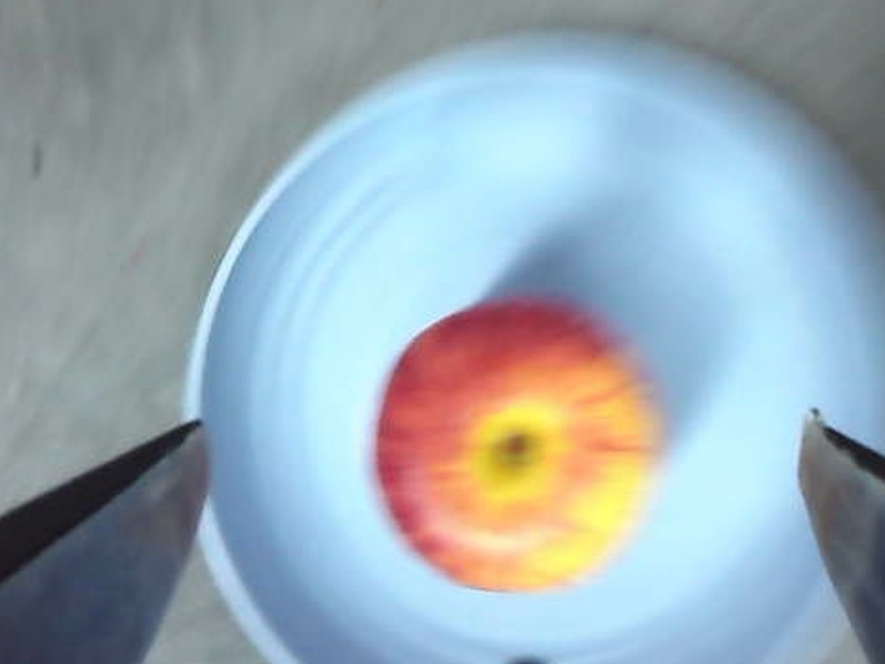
- the apple at (518,446) ahead of fingertips along the gripper's pointing direction: 6 centimeters
- gripper-frame in-plane gripper move to the apple at (518,446): Right 0 centimeters and down 4 centimeters
